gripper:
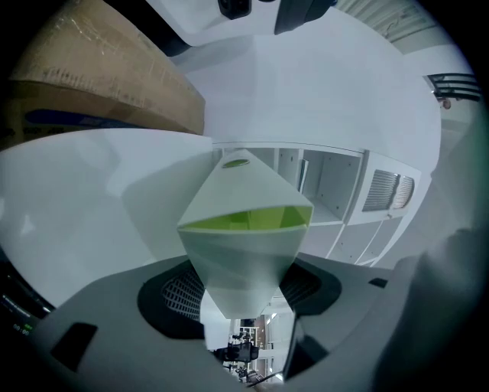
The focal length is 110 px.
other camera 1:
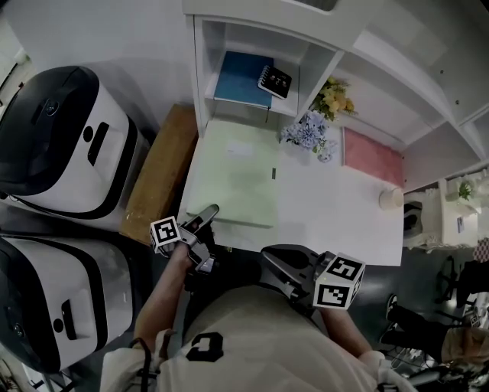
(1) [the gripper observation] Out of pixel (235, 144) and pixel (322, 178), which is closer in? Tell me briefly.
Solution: In the depth comparison of pixel (235, 144) and pixel (322, 178), the closer one is pixel (235, 144).
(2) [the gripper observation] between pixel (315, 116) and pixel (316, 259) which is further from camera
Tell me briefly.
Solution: For pixel (315, 116) versus pixel (316, 259), the deeper object is pixel (315, 116).
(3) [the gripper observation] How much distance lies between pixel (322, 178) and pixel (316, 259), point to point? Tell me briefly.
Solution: Pixel (322, 178) and pixel (316, 259) are 59.8 cm apart.
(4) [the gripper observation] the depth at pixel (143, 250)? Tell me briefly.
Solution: From where the picture was taken, pixel (143, 250) is about 9.0 cm away.
